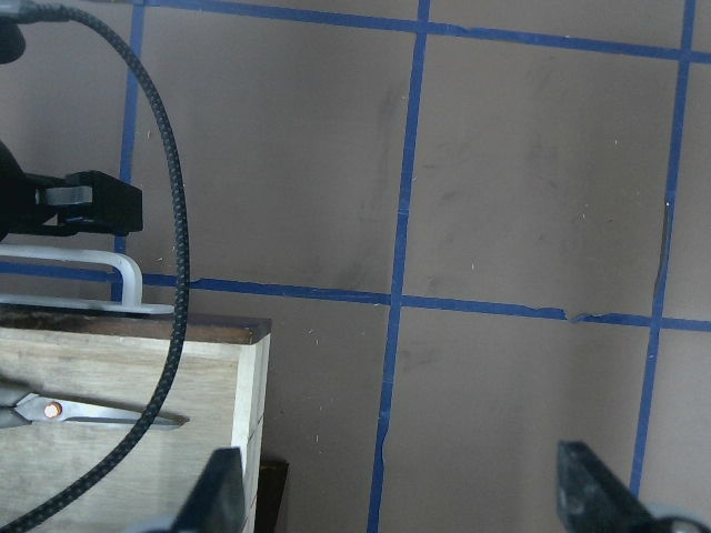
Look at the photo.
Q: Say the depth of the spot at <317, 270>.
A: Close to 44.8 cm.
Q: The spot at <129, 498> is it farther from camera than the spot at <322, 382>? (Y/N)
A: N
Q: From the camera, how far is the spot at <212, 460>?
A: Close to 13.6 cm.
